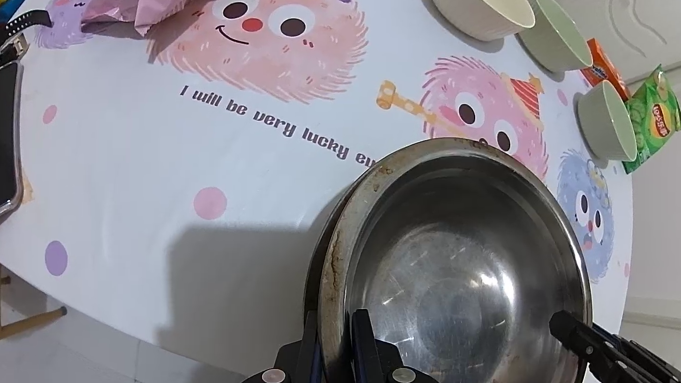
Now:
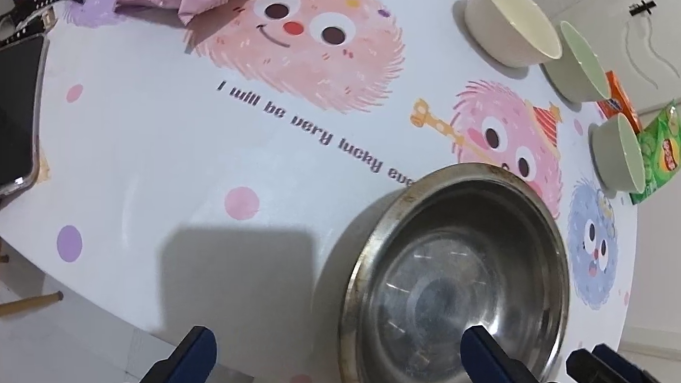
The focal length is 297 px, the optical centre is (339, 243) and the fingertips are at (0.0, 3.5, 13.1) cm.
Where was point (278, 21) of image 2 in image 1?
[236, 20]
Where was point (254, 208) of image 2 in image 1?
[222, 207]
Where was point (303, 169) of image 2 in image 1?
[268, 163]
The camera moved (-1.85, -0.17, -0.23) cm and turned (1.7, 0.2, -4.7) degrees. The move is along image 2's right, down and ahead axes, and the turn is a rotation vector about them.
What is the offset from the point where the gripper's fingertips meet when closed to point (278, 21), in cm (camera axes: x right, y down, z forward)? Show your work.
In image 1: (236, 20)
Lens distortion: too large to triangulate
Depth: about 17.8 cm
Right of the camera: about -4.7 cm
Down from the camera: about -17.1 cm
Offset = (right, down, depth) - fingertips = (-4.7, -17.1, 17.8) - (0.0, 3.5, 13.1) = (-4.7, -20.6, 4.7) cm
Would the fingertips close on that exact spot? no
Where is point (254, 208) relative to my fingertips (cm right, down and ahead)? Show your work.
In image 1: (222, 207)
Lens distortion: too large to triangulate
Depth: about 17.2 cm
Right of the camera: about -5.1 cm
Down from the camera: about -2.1 cm
Offset = (right, down, depth) - fingertips = (-5.1, -2.1, 17.2) - (0.0, 3.5, 13.1) = (-5.1, -5.6, 4.1) cm
Would the fingertips close on that exact spot? no
